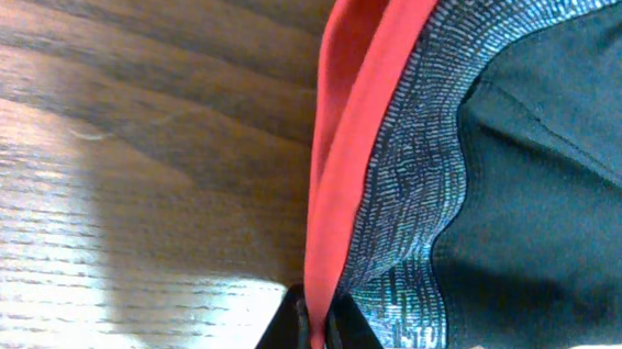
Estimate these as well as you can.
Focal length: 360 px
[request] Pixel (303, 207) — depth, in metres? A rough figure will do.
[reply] 0.10 metres
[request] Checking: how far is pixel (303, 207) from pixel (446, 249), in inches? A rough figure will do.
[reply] 2 inches
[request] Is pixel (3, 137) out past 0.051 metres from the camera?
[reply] Yes
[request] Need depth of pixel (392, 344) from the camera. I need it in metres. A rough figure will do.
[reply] 0.11 metres
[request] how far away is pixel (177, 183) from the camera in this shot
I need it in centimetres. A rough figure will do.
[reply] 9 centimetres
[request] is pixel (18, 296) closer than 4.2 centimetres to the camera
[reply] No
